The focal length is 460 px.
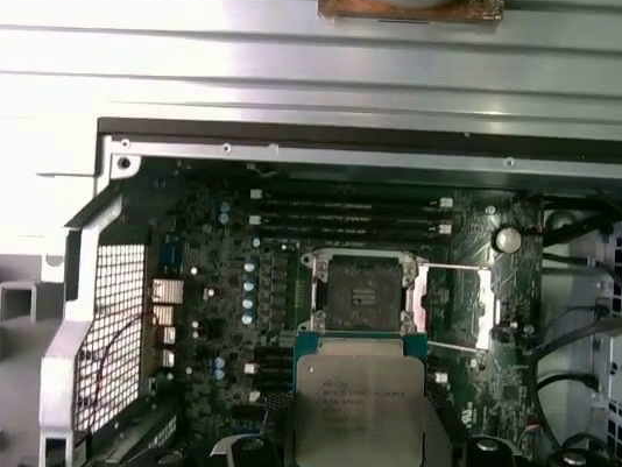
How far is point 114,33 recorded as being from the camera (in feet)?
1.329

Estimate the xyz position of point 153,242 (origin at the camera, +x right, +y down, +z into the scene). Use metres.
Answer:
(-0.118, 0.007, 0.352)

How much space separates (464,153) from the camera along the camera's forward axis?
220 mm

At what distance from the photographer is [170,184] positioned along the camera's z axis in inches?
12.26

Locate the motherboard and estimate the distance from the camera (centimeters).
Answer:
(231,296), 37.5 centimeters

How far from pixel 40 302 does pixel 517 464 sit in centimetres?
36.2

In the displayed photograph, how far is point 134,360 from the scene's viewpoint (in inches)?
13.03

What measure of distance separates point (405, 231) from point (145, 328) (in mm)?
211

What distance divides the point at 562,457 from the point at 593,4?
16.66 inches

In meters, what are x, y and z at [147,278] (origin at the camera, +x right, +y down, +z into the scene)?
(-0.120, 0.033, 0.345)

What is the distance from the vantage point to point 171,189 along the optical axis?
0.319 metres

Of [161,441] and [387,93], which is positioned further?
[387,93]

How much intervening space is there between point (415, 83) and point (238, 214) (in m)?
0.188

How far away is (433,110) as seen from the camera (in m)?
0.393

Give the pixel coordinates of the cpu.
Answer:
(358, 405)

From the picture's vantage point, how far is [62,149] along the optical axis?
229mm

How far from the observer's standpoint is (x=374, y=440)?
151 millimetres

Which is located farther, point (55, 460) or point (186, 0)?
point (186, 0)

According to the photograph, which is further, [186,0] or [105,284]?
[186,0]
